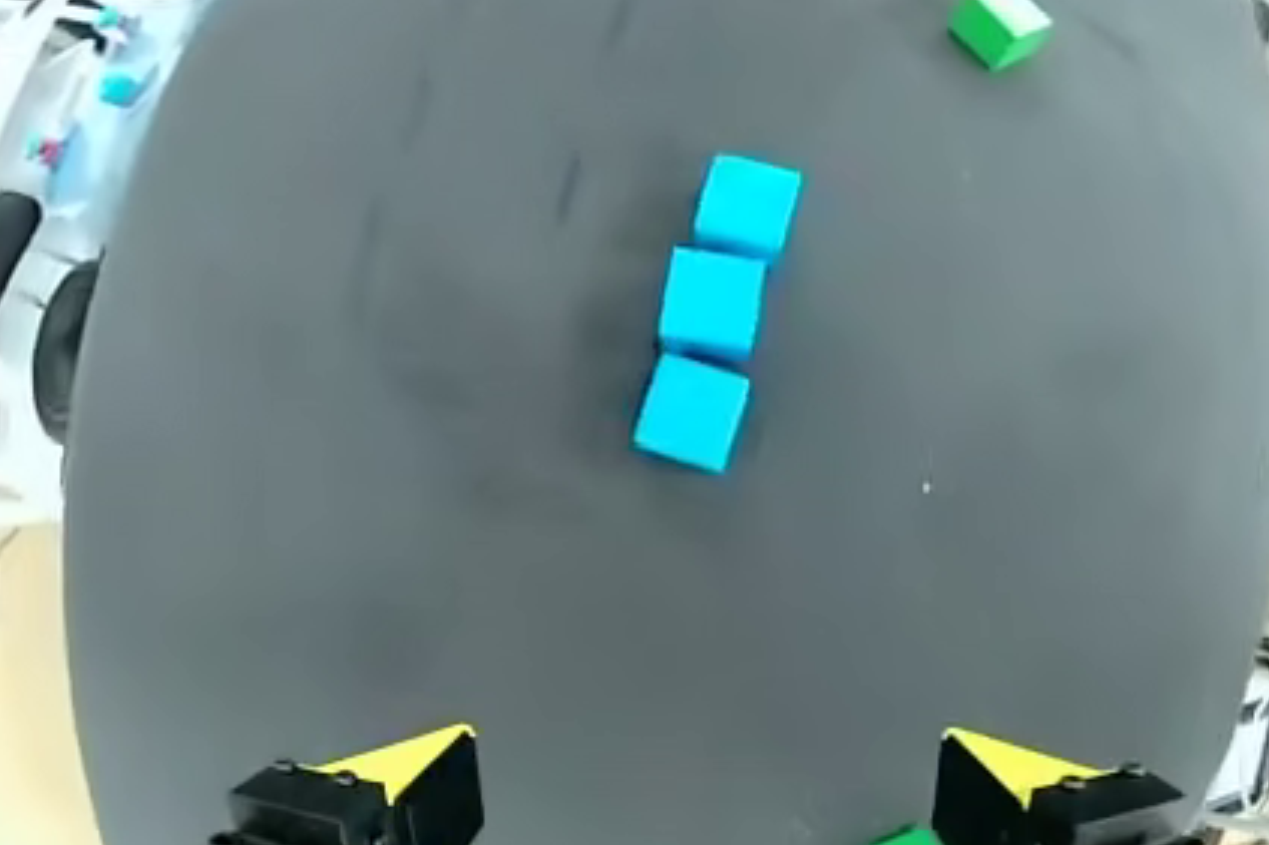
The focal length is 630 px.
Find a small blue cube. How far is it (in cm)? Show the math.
Pixel: (693, 404)
Endpoints: (677, 462), (706, 364)
Apparent size = sqrt((706 - 677)^2 + (462 - 364)^2) = 102 px
Physical size: about 3.3 cm
Distance = focal length * physical size / apparent size = 630 * 3.3 / 102 = 20.4 cm
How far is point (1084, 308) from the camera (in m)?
0.224
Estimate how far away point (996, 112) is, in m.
0.218
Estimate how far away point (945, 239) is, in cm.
22.3
